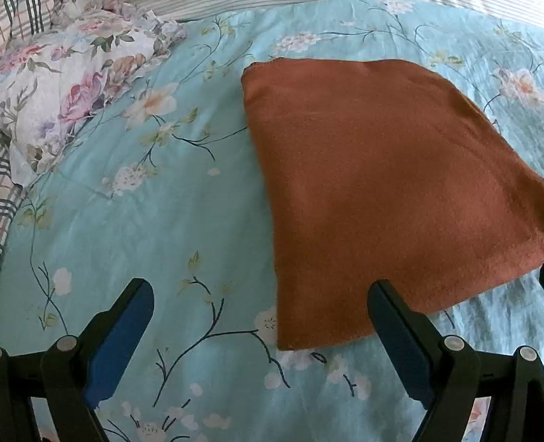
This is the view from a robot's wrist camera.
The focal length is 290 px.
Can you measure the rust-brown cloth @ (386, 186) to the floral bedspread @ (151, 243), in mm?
200 millimeters
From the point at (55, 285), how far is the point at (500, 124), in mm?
534 millimeters
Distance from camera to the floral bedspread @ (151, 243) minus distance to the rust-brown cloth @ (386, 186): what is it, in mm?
47 millimeters
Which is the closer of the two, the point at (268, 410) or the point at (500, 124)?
the point at (268, 410)
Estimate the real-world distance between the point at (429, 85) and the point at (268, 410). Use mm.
333 millimeters
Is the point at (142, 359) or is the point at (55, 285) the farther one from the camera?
the point at (55, 285)
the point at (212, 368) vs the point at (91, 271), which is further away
the point at (91, 271)
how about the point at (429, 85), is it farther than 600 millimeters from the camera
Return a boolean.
false
